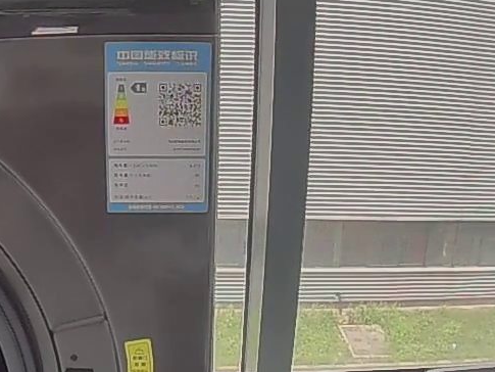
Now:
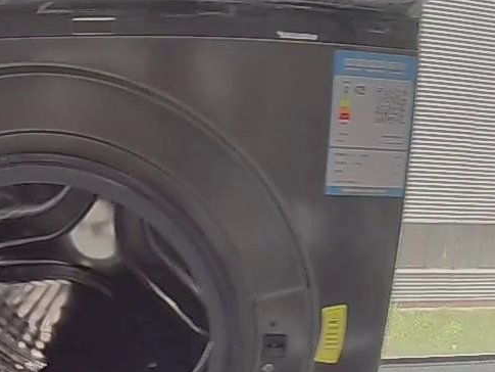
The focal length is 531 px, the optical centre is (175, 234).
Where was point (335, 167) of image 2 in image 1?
[116, 179]
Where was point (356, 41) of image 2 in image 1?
[133, 31]
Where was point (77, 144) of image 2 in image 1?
out of view
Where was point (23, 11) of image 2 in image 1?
out of view
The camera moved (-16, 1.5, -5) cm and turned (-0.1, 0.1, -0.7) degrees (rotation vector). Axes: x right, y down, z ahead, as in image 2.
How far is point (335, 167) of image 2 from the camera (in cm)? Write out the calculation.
In image 1: (116, 179)
Lens distortion: small
Without the rotation = (116, 179) rotated by (0.1, -0.1, 0.7) degrees = (116, 177)
Disparity in x = 116 − 335 = -219 px
Pixels from centre = 116 − 175 = -59 px
Depth = (focal length × move right − pixels from centre × move ahead) / disparity = (531 × (-16) − (-59) × (-5)) / (-219) = (-8496 − 295) / (-219) = -8791 / (-219) = 40.1 cm
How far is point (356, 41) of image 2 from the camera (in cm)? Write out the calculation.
In image 1: (133, 31)
Lens distortion: too large to triangulate
Depth ≈ 36.5 cm
